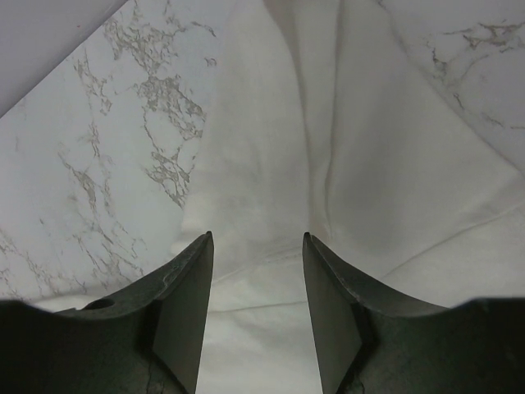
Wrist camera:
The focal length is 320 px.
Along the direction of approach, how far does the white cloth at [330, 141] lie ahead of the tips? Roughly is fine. 2 in
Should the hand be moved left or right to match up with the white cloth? Right
